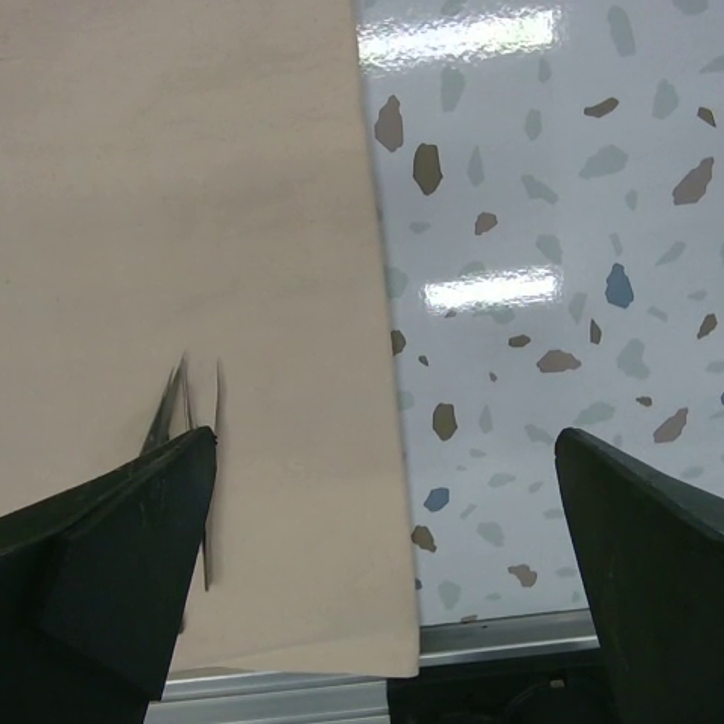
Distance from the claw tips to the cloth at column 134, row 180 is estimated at 17 cm.
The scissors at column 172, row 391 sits 16 cm from the gripper's fingertips.
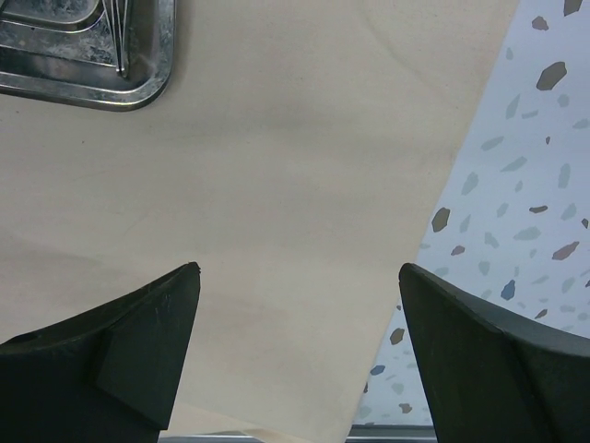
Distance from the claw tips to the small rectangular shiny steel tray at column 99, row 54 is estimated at 16 cm.
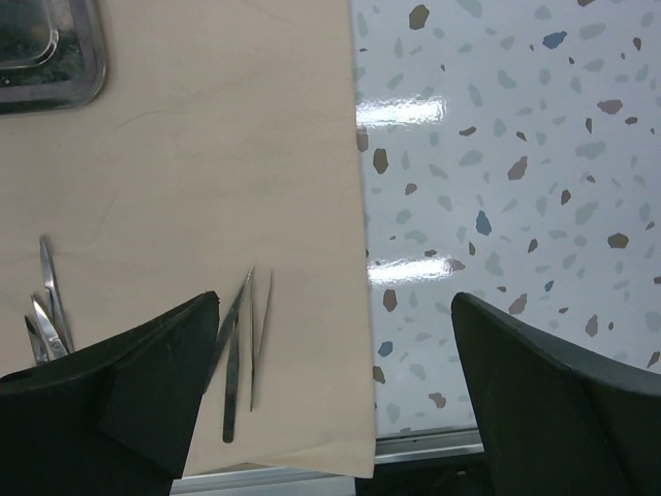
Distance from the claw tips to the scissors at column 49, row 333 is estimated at 32 cm.
